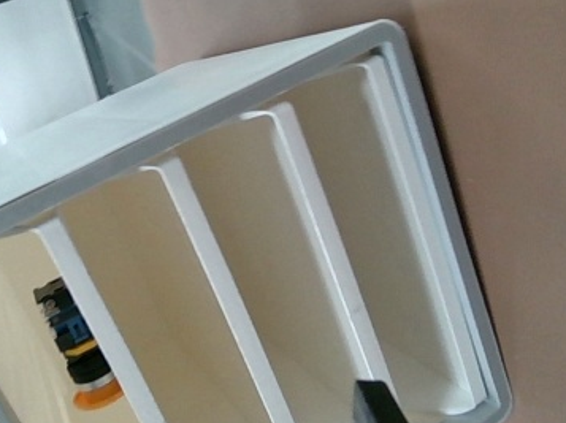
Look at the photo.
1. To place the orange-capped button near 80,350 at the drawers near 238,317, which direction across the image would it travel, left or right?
Right
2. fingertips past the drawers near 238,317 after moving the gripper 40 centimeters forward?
Yes
